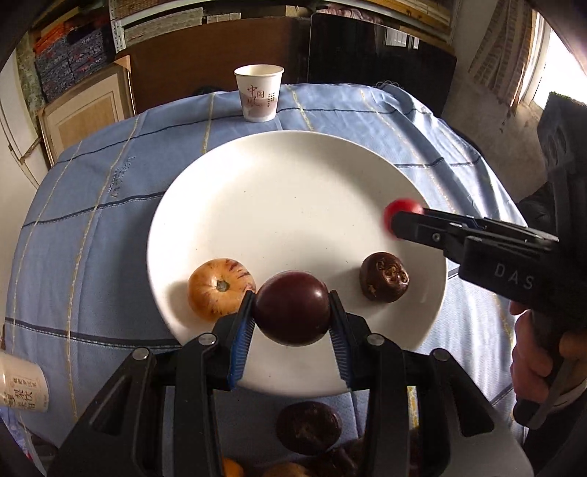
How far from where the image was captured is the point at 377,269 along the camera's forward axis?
16.0 centimetres

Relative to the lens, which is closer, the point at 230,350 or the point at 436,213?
the point at 230,350

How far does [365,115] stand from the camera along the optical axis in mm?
353

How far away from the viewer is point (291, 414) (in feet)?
0.368

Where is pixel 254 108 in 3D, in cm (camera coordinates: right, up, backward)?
(-5.3, 19.8, -28.9)

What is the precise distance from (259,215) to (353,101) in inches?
13.67

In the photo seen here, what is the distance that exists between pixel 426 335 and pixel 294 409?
0.102 metres

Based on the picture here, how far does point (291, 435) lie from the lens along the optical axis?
10.3cm

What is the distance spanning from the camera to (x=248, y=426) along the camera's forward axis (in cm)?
11.8

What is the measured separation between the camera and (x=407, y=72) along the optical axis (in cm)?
85.2

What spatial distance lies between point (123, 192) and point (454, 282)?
39.8cm

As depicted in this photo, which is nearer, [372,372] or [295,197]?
[372,372]

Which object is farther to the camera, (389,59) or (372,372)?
(389,59)

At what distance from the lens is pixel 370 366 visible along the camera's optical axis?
0.217ft

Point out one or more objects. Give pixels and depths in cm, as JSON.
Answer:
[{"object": "streaked orange fruit", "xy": [220, 288], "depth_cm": 13.4}, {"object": "white plate", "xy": [279, 191], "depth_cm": 22.4}, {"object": "smooth dark purple fruit", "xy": [292, 307], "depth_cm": 9.1}]

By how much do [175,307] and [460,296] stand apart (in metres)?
0.256

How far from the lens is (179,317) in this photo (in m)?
0.128

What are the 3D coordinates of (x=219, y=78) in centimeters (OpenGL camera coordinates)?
(-33.7, 77.8, -83.1)
